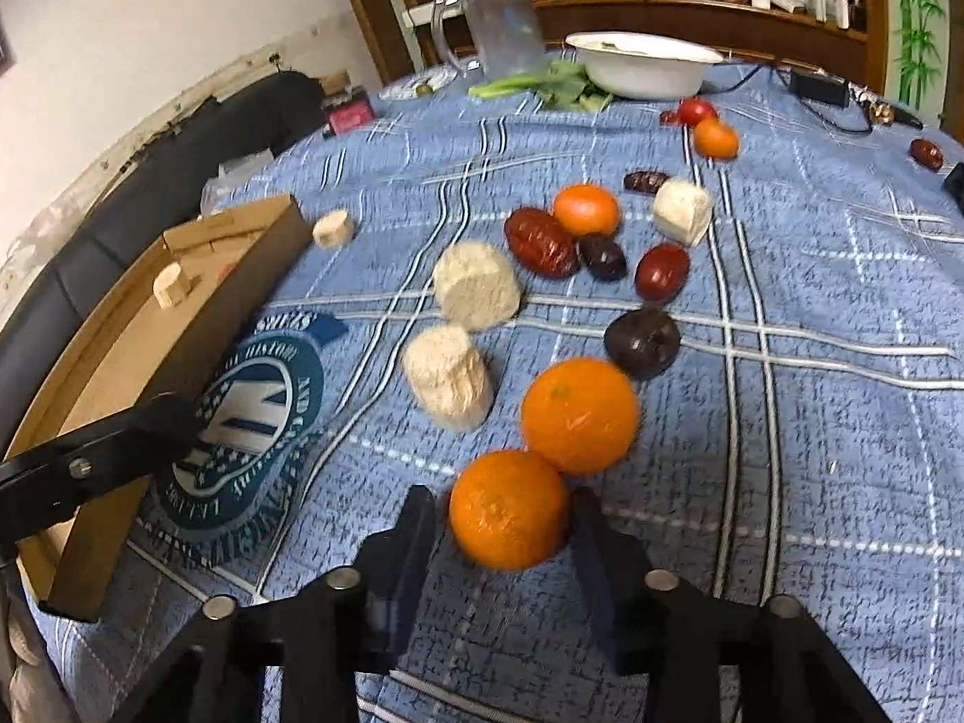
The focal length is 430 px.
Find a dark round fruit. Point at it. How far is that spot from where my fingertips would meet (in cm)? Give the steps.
Where the fingertips would meet: pixel (500, 504), depth ≈ 12.9 cm
Dark round fruit: pixel (642, 342), depth ≈ 13.9 cm
Ahead = object depth - fingertip depth = 13.9 - 12.9 = 1.0 cm
Right of the fingertips ≈ 4.8 cm
Down from the fingertips ≈ -5.2 cm
Total distance = √(ahead² + right² + down²) = √(1.0² + 4.8² + (-5.2)²) = 7.1 cm
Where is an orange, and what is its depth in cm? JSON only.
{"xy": [715, 139], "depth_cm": 22.3}
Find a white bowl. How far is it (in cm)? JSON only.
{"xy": [642, 63], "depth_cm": 27.0}
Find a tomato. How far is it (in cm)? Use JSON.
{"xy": [696, 110], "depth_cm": 25.0}
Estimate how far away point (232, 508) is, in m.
0.154
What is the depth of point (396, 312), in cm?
20.3
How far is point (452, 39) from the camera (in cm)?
92.5
